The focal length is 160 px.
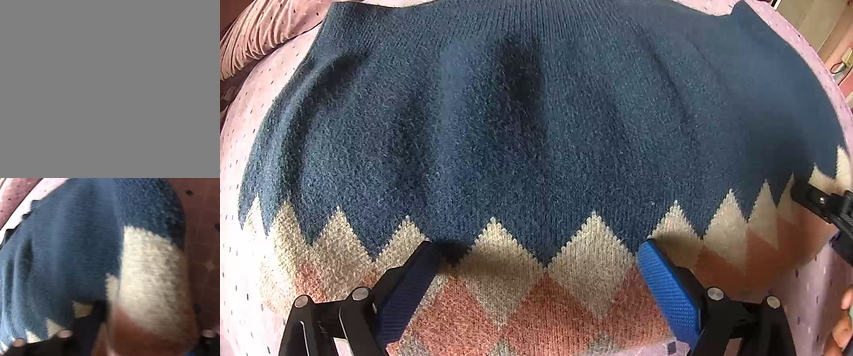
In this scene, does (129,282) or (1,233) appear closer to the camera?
(129,282)

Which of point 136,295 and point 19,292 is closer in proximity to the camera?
point 136,295

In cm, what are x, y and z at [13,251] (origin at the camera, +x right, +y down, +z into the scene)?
(-15.3, -2.2, 22.3)

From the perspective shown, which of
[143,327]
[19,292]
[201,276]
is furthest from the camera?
[19,292]

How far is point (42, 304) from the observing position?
143 millimetres

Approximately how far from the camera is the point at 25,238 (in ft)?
0.684

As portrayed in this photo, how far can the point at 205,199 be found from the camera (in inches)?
4.81

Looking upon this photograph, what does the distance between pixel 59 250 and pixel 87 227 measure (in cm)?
3.6

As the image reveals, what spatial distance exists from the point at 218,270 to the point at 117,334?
0.084m

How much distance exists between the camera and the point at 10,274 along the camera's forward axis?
20.6 centimetres

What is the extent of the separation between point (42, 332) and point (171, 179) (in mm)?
203

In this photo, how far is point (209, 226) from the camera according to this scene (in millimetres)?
114

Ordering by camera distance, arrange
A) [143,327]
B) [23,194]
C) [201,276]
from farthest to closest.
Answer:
1. [23,194]
2. [201,276]
3. [143,327]

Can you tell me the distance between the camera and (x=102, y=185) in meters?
0.143

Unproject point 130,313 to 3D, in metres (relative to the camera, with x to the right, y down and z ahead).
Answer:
(0.010, 0.023, 0.078)

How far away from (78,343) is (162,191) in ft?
0.315

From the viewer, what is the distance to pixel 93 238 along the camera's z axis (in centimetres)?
12.4

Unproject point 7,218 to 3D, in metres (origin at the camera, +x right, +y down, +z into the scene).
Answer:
(-0.370, -0.165, 0.478)

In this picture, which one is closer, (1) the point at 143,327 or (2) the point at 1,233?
(1) the point at 143,327

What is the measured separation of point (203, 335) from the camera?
70 mm

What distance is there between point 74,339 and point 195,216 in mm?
133

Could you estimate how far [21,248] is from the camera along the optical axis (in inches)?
7.90

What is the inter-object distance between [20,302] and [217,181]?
0.245 metres
